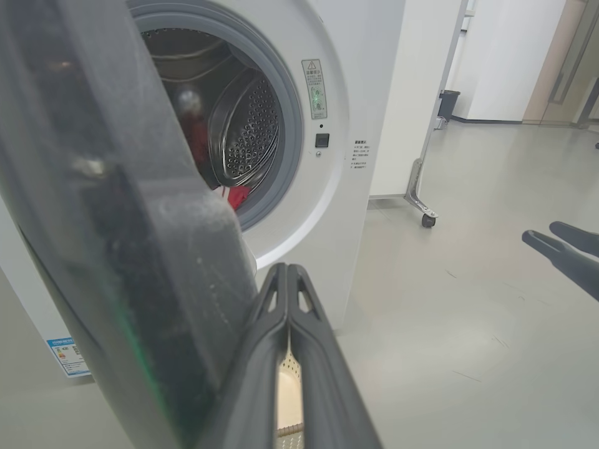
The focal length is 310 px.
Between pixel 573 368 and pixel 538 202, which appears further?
pixel 538 202

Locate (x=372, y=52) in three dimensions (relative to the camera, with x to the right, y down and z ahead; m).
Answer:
(0.094, -0.222, 0.394)

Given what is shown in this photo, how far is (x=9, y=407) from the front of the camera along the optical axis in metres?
0.49

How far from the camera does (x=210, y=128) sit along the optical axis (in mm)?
696

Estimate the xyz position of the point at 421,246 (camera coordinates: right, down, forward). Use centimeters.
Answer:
(41.5, 7.7, 107.5)

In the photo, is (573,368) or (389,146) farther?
(389,146)

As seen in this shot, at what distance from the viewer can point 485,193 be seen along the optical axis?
156.1cm

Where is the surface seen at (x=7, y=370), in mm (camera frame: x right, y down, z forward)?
(-573, 288, 552)

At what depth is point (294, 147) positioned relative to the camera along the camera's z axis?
448 millimetres

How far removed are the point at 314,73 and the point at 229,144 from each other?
0.35m

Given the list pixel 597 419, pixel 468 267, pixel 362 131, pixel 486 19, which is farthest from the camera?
pixel 486 19

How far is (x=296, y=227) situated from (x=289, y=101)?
0.671 ft

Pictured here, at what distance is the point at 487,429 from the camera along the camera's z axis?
0.55m

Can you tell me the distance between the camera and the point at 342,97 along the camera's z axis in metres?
0.42

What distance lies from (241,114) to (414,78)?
0.68 m

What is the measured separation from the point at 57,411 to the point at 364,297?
690 mm

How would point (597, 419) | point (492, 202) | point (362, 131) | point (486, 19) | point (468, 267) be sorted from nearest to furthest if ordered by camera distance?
point (362, 131) < point (597, 419) < point (468, 267) < point (492, 202) < point (486, 19)

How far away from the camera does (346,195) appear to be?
1.643 ft

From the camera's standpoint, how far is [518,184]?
168.4 centimetres

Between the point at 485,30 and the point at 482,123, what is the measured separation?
84.2cm

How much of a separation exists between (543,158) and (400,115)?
67.51 inches

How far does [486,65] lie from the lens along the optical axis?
9.212 ft

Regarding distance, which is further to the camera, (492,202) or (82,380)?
(492,202)
